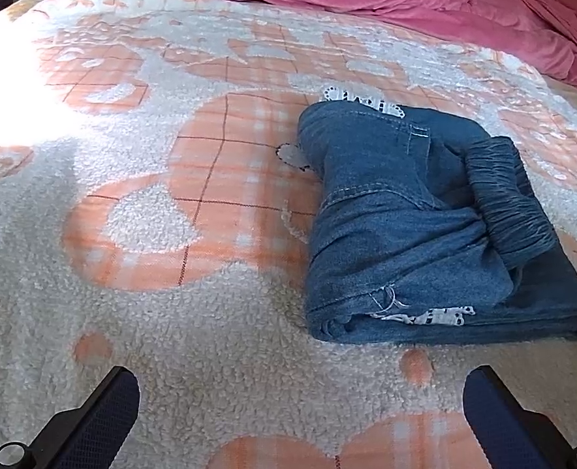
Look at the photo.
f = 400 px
Which object lies further away from the lens, point (x=393, y=208) or point (x=334, y=76)?
point (x=334, y=76)
How far is point (x=411, y=332) from where the picture was taken, in centimetres?
~17.6 centimetres
If you stretched a string from point (x=408, y=320) straight to point (x=393, y=208), how long would it be, in centimetres?
~5.4 centimetres
Which one is closer to the lens, point (x=408, y=320) or point (x=117, y=461), in this image?
point (x=117, y=461)
Tell me the distance from the viewpoint to point (x=500, y=324). Answer in centimetres.
~18.4 centimetres
